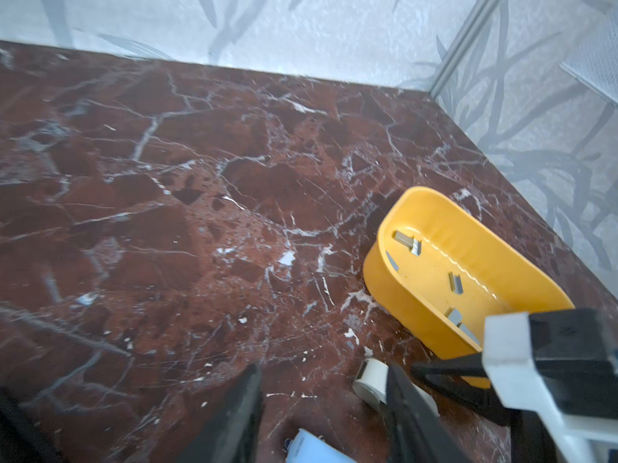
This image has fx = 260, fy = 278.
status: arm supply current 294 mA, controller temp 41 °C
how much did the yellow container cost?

i can't tell its price from a photo.

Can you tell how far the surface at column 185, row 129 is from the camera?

About 357 millimeters.

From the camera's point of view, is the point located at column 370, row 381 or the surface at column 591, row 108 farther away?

The surface at column 591, row 108.

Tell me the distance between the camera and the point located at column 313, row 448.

About 183 millimeters.

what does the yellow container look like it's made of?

probably plastic

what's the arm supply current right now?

294 mA

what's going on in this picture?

a dark reddish marbled surface with an open yellow bin holding a few small pieces, plus some white and pale blue objects and black gripper parts near the edges.

